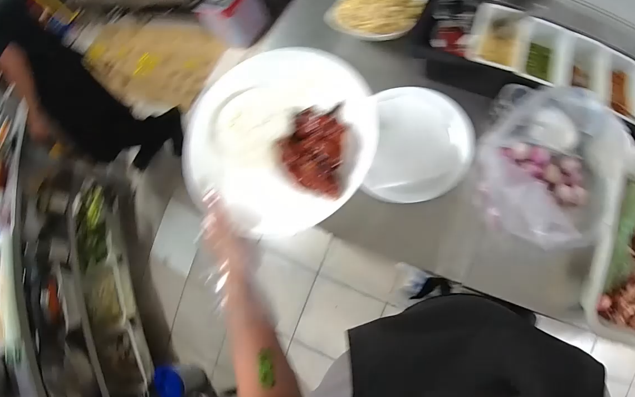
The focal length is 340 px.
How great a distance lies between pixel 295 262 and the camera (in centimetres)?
139.4

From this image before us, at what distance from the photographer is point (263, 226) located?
16.78 inches

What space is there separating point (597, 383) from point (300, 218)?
0.370 meters

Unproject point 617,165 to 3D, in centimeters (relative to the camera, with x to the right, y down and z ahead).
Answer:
(36.1, -4.7, 29.8)

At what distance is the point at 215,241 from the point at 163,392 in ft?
4.064

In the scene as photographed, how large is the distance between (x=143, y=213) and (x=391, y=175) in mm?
1593

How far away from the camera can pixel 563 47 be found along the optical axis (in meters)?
0.400

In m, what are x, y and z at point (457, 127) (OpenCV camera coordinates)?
(0.204, -0.109, 0.470)

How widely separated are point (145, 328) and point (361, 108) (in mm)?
1517

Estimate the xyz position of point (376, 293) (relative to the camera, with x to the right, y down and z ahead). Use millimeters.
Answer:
(208, 348, 1204)

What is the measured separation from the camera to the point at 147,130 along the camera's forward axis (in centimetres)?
182.0

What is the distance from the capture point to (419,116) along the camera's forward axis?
48.9 cm

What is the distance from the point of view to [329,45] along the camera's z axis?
0.664m

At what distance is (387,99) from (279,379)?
0.433 metres

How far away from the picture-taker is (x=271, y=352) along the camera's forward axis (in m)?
0.388

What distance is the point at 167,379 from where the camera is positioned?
3.908 feet

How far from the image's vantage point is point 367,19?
525 mm

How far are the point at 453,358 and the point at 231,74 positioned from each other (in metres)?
0.450
